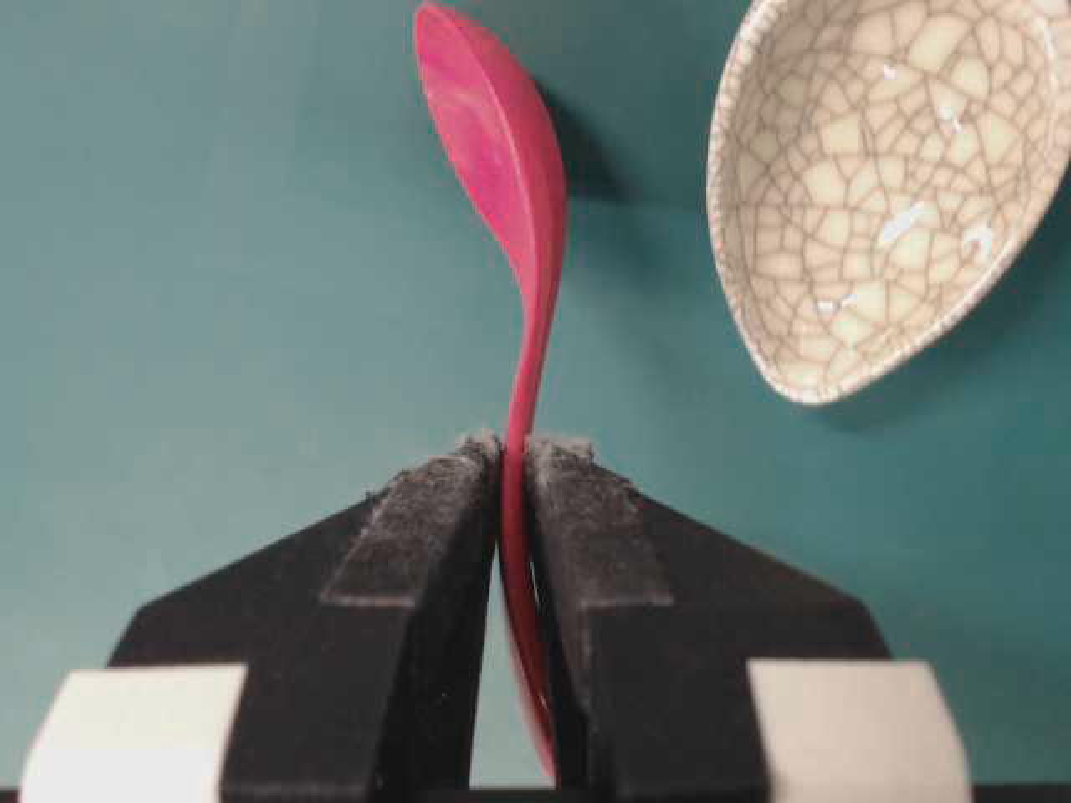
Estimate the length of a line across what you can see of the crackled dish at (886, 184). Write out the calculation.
Real size: about 6.0 cm
Opposite edges: (707, 202), (1051, 202)
Size in pixels = 1051 - 707 = 344 px
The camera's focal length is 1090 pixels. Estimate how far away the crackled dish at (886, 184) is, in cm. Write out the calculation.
Depth = focal length * real size / size in pixels = 1090 * 6.0 / 344 = 19.0 cm
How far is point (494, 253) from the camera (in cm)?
23.0
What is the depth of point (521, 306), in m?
0.233
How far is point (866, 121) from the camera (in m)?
0.209
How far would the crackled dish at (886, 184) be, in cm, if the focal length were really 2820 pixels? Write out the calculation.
Depth = focal length * real size / size in pixels = 2820 * 6.0 / 344 = 49.2 cm
